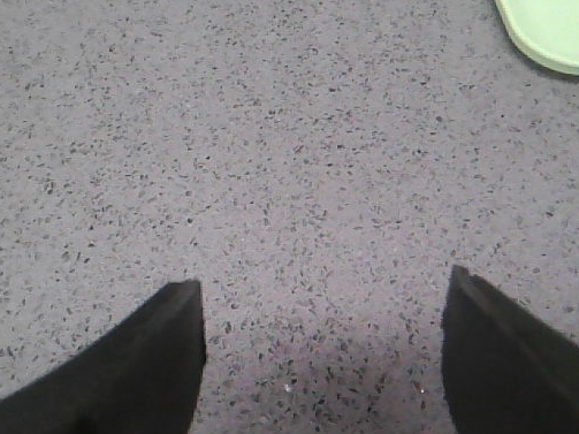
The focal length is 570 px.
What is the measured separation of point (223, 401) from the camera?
212 millimetres

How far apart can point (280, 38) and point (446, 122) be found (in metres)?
0.098

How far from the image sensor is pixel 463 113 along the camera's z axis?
0.263 m

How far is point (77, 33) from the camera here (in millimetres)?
303

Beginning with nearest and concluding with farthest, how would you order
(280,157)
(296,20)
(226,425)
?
(226,425), (280,157), (296,20)

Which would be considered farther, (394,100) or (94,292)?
(394,100)

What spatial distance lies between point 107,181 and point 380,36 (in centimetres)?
15.3

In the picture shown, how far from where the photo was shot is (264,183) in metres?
0.253

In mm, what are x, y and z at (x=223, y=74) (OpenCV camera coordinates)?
(-33, -72, 284)

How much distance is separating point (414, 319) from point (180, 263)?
9.7 centimetres

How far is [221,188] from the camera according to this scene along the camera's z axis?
253mm

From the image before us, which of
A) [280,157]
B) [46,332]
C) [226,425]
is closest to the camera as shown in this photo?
[226,425]

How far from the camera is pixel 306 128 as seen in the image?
0.265m

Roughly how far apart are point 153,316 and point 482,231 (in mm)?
173

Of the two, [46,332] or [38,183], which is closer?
[46,332]

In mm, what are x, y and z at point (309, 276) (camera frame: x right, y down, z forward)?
(8, 24, 231)

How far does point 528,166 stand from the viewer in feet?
0.814

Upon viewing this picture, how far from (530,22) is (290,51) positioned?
0.124 m

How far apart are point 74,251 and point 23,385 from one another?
5.4 cm

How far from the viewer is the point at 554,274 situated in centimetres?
22.5

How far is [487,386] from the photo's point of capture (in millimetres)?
92

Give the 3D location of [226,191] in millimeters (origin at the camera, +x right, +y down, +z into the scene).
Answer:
(-28, -11, 252)

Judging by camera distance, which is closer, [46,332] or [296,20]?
[46,332]
